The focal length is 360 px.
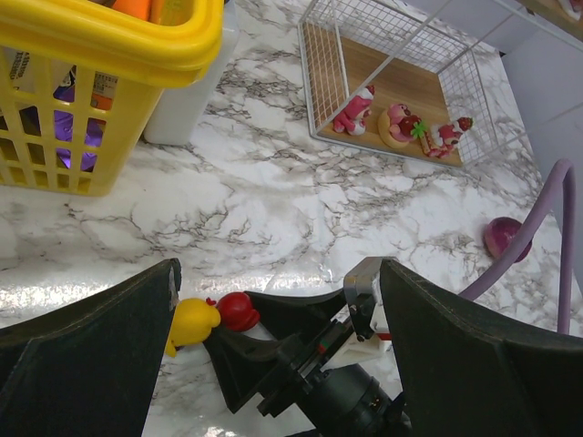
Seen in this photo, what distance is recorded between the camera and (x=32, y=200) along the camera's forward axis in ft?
0.979

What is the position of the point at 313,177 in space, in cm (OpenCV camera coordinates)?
(2.5, -5.8, 45.4)

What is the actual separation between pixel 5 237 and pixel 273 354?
23.4 centimetres

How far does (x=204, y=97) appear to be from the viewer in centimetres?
30.7

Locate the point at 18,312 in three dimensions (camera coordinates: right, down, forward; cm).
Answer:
(-21.2, 6.9, 27.1)

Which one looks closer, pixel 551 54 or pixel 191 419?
pixel 191 419

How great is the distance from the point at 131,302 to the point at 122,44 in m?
0.086

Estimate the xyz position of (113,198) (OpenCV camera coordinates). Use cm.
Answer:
(-16.8, -2.3, 33.0)

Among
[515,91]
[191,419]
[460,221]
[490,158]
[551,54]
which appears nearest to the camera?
[191,419]

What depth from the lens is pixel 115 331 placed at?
9.7 centimetres

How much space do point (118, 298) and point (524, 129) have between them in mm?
926

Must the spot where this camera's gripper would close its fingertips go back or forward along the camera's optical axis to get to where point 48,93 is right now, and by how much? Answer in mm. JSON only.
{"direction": "forward", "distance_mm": 20}

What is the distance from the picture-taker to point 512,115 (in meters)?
0.789

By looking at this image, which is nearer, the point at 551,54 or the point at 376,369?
the point at 376,369

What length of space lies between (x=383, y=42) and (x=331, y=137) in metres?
0.278

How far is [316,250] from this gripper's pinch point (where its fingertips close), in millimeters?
275

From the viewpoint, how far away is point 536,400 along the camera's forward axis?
56 mm

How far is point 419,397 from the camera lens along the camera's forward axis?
0.341 feet

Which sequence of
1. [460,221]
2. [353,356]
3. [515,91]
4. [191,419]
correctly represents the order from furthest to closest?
[515,91] > [460,221] > [191,419] > [353,356]

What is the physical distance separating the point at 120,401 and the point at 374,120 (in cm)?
50.2

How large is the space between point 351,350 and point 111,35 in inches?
8.35

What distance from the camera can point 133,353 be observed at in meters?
0.108

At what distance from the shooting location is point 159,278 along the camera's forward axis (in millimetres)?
130

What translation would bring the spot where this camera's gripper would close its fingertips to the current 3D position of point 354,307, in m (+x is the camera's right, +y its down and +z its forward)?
(0.044, 0.034, 0.072)

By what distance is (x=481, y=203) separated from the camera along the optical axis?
2.031 feet

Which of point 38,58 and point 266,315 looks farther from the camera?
point 266,315

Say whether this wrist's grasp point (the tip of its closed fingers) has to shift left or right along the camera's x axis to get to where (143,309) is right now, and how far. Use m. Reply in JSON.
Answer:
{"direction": "left", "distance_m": 0.042}
